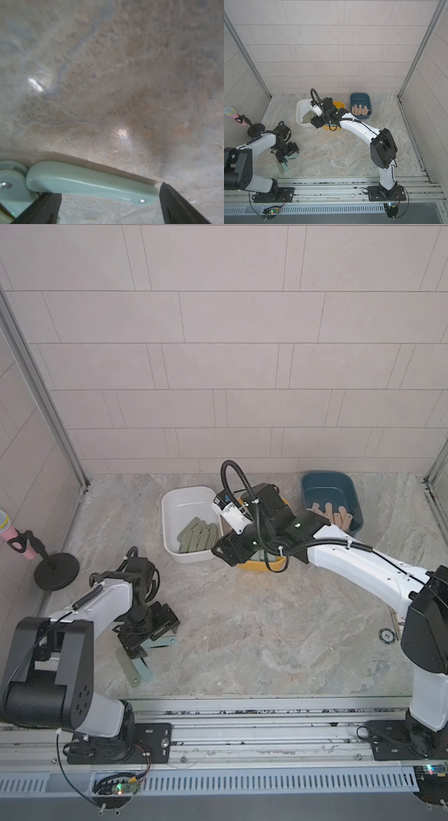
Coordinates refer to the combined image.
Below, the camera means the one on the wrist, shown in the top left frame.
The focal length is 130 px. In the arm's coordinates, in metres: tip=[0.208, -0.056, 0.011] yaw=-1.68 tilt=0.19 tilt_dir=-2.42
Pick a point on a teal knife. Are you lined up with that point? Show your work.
Teal knife: pixel (92, 182)
Spot straight below the gripper: (112, 188)
Offset right in the image ~ -0.013 m
Offset up in the image ~ 0.022 m
Image right, in the arm's axes = (cos(yaw), sin(yaw)) = (cos(-1.68), sin(-1.68)) = (-0.109, -0.994)
Image up, in the arm's axes = (-sin(yaw), cos(yaw)) = (0.994, -0.109)
Move = offset right * image right + offset up * image up = -0.013 * (-0.109, -0.994) + 0.022 * (0.994, -0.109) = (0.023, 0.011) m
New position = tip + move = (0.208, -0.056) + (0.023, 0.011) = (0.231, -0.045) m
Length of the move = sqrt(0.023**2 + 0.011**2) = 0.025 m
Lined up (within 0.02 m)? 0.025 >= 0.02, so no
